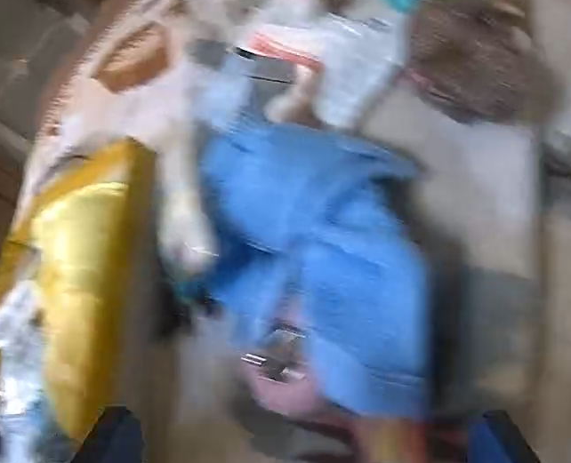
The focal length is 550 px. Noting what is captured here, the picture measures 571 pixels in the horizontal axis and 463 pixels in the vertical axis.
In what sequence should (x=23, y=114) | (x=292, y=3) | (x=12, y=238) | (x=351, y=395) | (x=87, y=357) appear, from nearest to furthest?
(x=351, y=395) → (x=87, y=357) → (x=292, y=3) → (x=12, y=238) → (x=23, y=114)

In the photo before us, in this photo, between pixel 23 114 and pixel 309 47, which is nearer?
pixel 309 47

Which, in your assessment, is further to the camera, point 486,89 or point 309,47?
point 309,47

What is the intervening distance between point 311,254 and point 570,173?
107mm

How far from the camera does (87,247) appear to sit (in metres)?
0.286

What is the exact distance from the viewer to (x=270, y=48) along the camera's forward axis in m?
0.309

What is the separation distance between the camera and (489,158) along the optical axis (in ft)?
0.671

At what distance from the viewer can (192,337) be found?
0.275m

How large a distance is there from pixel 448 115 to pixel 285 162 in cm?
7.0

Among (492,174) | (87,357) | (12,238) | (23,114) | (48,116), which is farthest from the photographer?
(23,114)

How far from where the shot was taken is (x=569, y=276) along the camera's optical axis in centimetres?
17.3

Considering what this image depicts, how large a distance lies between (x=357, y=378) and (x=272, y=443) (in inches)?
2.57

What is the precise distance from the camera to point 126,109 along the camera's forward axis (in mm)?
454

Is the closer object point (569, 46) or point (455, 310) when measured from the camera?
point (455, 310)

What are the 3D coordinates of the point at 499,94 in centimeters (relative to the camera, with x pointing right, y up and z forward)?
(7.8, 5.1, 18.5)

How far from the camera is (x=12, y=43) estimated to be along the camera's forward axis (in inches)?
43.81

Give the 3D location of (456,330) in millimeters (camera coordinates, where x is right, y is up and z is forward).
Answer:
(58, -33, 178)

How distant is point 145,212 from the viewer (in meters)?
0.317

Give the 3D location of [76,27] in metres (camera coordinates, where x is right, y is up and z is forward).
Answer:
(-0.477, 0.468, 1.121)

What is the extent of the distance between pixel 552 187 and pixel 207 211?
142mm

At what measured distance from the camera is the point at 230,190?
0.752ft

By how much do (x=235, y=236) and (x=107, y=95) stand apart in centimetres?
33.7

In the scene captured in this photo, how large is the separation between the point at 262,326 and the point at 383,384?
0.064 metres
